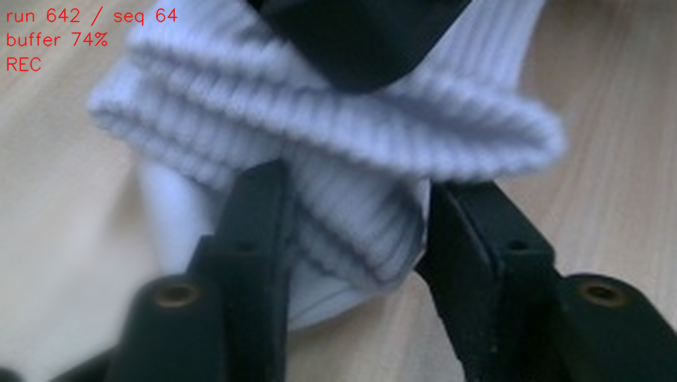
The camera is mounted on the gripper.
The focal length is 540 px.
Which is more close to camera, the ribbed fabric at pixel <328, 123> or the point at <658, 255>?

The ribbed fabric at pixel <328, 123>.

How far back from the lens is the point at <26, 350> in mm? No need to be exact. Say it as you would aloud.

Ninety-three millimetres.

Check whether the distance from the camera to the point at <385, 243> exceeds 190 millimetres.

No.

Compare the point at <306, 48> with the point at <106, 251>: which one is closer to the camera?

The point at <306, 48>.

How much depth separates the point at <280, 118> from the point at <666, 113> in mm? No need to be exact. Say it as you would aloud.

Eighty-eight millimetres.

